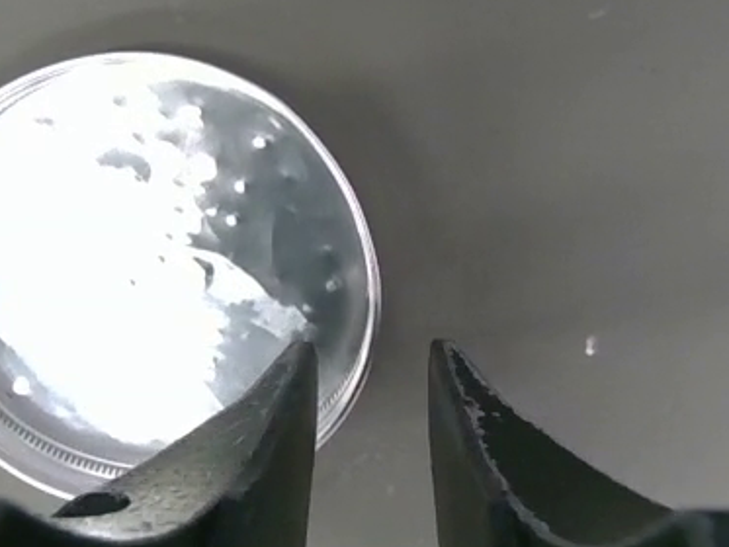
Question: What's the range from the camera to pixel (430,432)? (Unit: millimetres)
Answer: About 152 millimetres from the camera.

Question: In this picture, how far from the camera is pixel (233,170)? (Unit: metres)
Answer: 0.142 metres from the camera.

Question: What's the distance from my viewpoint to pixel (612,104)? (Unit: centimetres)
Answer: Around 14.5 centimetres.

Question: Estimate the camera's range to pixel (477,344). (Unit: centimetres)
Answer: Looks like 15.8 centimetres.

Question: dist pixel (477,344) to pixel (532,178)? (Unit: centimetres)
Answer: I get 3.6 centimetres.

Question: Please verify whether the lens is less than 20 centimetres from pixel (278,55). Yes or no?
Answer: yes

